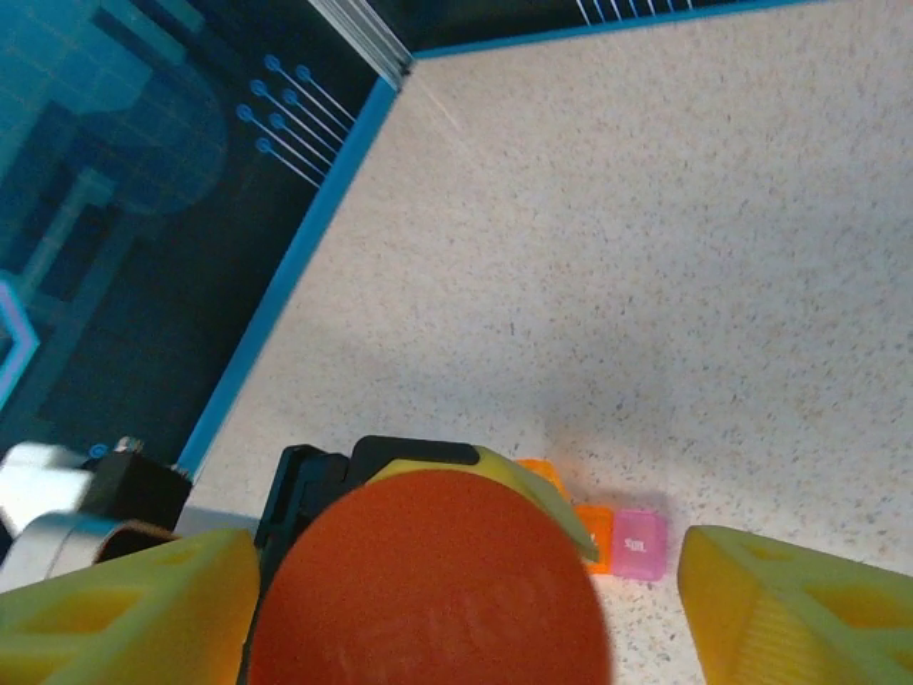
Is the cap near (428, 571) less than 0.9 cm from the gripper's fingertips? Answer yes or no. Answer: No.
